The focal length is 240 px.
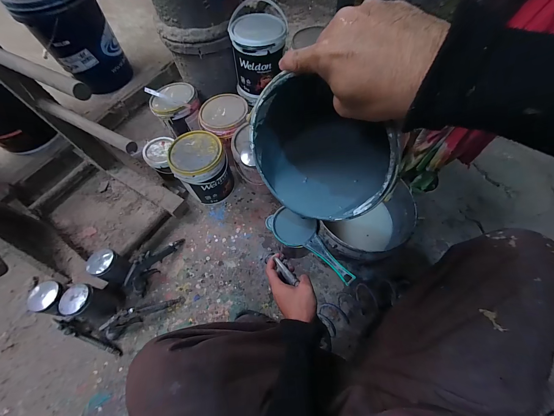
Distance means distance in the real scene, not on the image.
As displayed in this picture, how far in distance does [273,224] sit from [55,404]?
0.811 m

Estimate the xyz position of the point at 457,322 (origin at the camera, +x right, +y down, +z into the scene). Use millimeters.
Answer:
(297, 189, 394)

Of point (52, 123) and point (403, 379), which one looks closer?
point (403, 379)

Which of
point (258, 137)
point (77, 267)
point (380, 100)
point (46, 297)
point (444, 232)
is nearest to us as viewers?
point (380, 100)

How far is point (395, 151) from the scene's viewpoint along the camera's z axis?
0.224 meters

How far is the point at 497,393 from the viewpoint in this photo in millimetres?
339

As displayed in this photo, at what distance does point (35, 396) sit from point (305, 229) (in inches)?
35.45

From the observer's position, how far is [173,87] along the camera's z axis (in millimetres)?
951

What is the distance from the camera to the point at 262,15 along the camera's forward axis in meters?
0.774

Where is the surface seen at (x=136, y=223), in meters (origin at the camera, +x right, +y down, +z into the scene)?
(-0.510, 0.057, 0.865)

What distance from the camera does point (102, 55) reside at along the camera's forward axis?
108.8 cm

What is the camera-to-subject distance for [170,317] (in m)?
0.727

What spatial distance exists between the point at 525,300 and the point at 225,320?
675 mm

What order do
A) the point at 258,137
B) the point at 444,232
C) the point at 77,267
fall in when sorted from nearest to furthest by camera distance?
the point at 258,137 → the point at 77,267 → the point at 444,232

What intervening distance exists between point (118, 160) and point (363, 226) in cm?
96.2

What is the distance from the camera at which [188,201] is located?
926 millimetres

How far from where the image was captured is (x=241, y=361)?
1.193ft

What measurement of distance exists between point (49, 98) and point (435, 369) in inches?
44.49

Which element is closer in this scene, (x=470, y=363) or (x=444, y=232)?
(x=470, y=363)

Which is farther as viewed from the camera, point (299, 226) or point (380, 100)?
point (299, 226)

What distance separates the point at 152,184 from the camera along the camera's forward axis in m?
0.882

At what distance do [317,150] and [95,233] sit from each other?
891mm

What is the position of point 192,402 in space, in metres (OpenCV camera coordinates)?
(-0.110, 0.254, 0.311)
